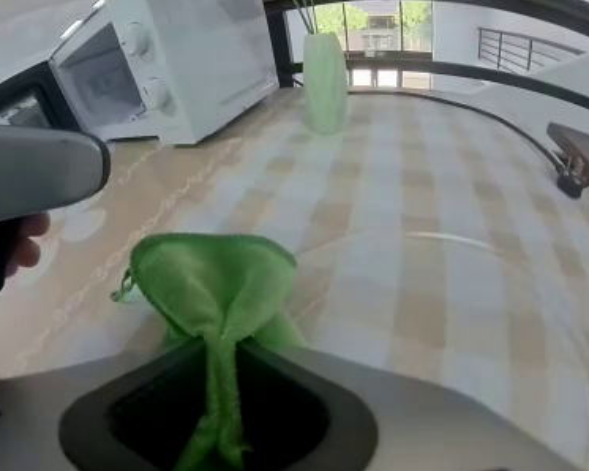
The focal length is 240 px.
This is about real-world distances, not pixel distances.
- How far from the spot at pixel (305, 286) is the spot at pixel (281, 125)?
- 28 cm
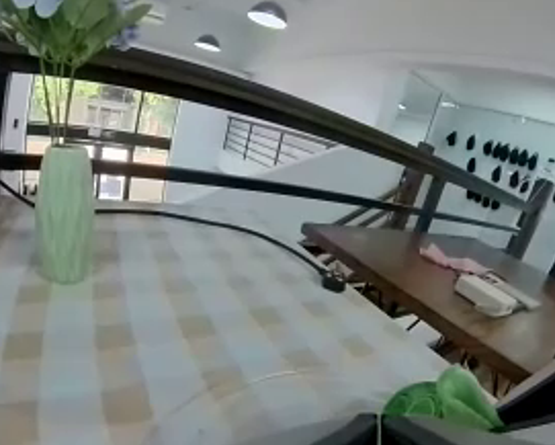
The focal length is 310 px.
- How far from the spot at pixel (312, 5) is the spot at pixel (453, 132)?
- 302 cm
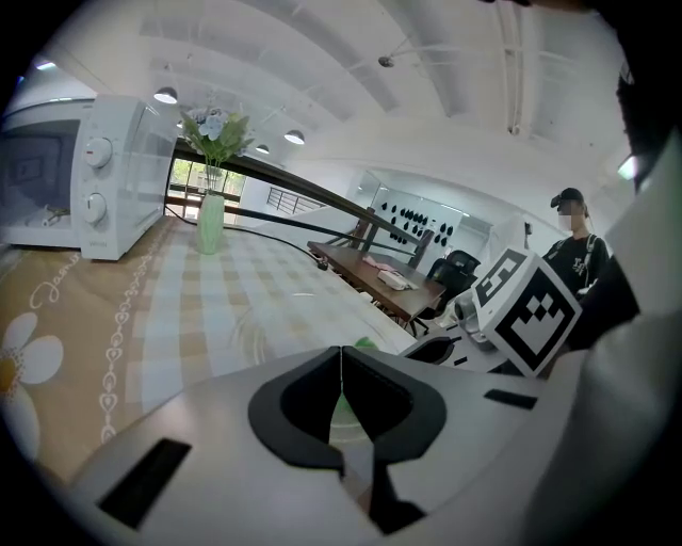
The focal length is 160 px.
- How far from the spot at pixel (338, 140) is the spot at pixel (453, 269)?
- 423 cm
